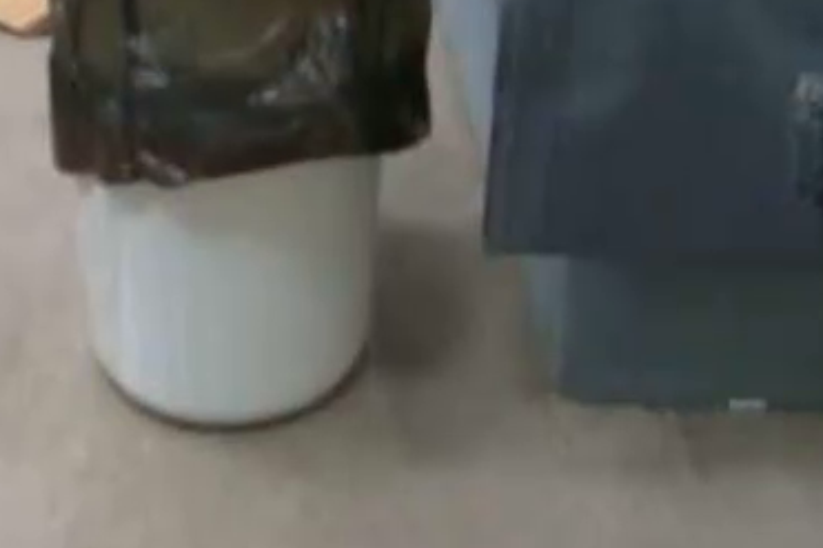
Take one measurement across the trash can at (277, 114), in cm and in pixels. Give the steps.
True size: about 22.8 cm
Edges: (55, 138), (428, 99)
Size in pixels = sqrt((428 - 55)^2 + (138 - 99)^2) = 375 px
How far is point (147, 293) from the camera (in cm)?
66.3
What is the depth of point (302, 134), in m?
0.610
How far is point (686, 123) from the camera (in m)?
0.587
